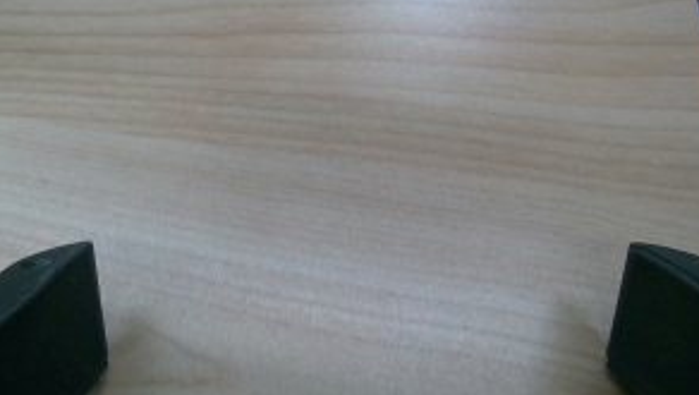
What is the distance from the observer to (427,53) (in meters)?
0.137

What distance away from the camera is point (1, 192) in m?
0.110

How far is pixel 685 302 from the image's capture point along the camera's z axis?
7.3 centimetres

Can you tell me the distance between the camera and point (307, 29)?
0.456ft

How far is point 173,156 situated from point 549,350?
89 mm

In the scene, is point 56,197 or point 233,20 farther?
point 233,20

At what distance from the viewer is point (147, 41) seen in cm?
13.4

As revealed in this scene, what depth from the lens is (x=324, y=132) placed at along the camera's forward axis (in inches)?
4.84

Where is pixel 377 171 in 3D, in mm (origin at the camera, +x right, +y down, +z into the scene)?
(6, -6, 119)

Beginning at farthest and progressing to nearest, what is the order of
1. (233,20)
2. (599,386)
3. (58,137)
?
(233,20) > (58,137) > (599,386)

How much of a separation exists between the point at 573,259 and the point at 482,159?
2.9 centimetres

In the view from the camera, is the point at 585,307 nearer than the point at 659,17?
Yes

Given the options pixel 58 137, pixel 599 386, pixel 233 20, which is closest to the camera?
pixel 599 386

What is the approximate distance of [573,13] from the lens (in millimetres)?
147

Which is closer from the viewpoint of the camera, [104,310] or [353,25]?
[104,310]

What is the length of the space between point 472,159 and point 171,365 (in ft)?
0.257

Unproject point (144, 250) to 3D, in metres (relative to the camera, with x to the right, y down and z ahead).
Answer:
(-0.043, 0.011, 0.106)

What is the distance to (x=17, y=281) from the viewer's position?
0.066 meters

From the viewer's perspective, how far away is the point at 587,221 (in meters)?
0.115

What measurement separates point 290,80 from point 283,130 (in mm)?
15

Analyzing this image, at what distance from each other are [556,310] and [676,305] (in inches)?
1.25

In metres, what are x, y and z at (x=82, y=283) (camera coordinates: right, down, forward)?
(-0.040, 0.013, 0.075)

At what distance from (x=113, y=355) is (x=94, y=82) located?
0.228ft
